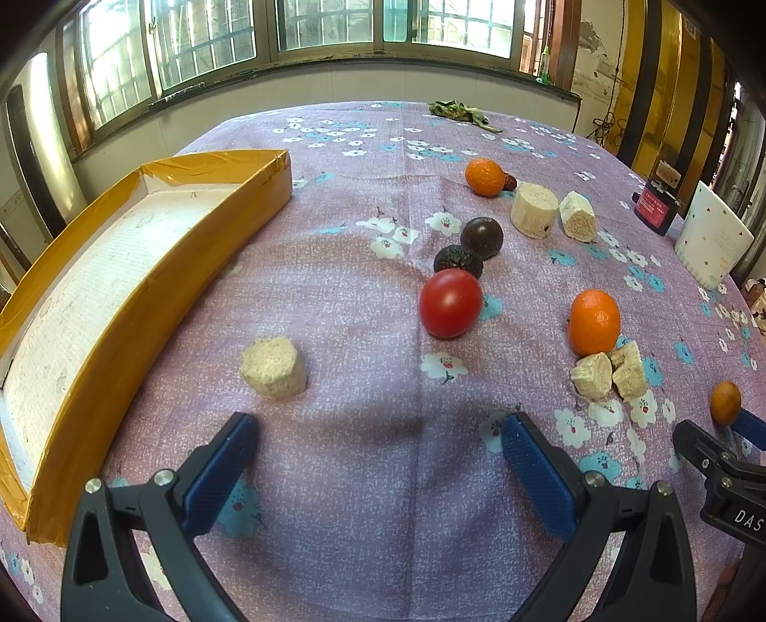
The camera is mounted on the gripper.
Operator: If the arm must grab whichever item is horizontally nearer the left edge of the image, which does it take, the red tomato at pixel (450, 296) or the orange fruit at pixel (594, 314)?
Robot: The red tomato
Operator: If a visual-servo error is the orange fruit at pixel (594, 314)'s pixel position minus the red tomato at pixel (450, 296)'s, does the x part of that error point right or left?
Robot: Right
